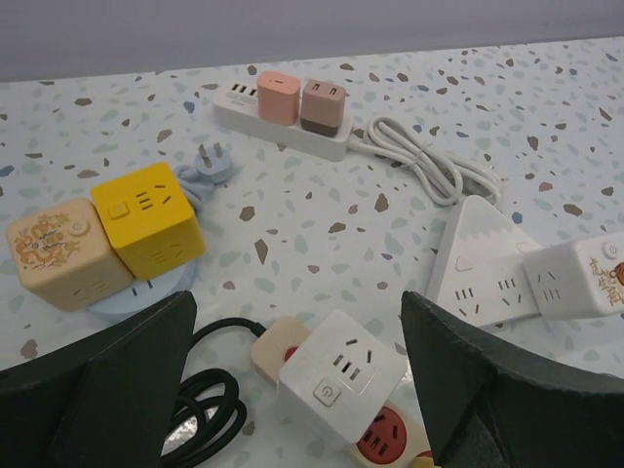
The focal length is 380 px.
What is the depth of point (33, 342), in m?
0.30
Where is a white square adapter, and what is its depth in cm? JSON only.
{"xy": [341, 375], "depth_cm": 22.2}
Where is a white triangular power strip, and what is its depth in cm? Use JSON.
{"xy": [480, 283], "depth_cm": 32.3}
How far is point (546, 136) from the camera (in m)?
0.48
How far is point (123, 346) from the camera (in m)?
0.09
